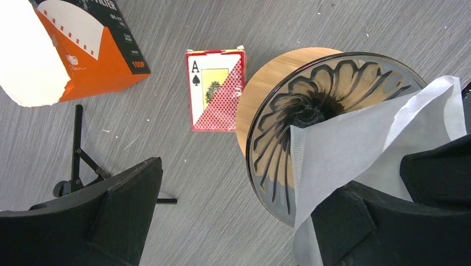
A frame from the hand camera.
The lateral move that lines the hand up with the orange filter box at 94,61 is 4.7 in left.
The straight-line distance between the gripper tips and the card deck at 215,88 is 5.6 in.
Projected onto the approach axis, the distance from the fingertips to the orange filter box at 94,61 comes to 3.9 in.
